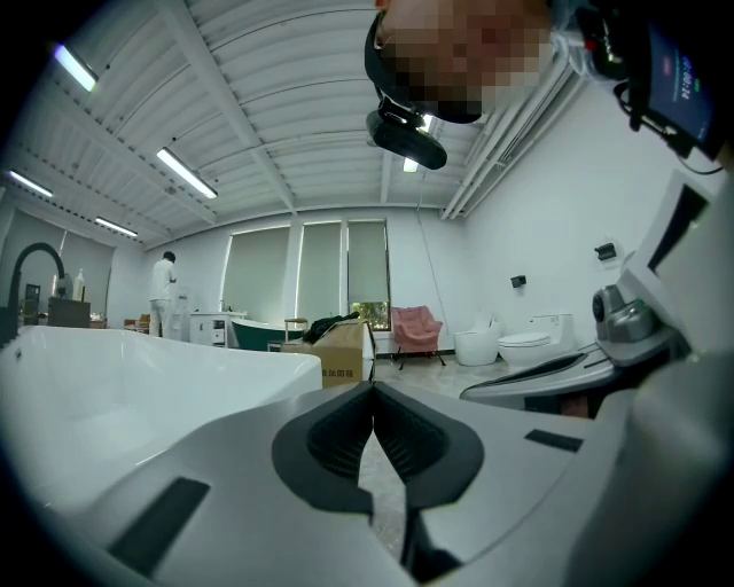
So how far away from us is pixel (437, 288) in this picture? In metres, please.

Approximately 2.87 m

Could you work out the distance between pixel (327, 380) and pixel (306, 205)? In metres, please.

Approximately 2.94 m

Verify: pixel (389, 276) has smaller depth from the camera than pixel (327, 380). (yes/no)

No

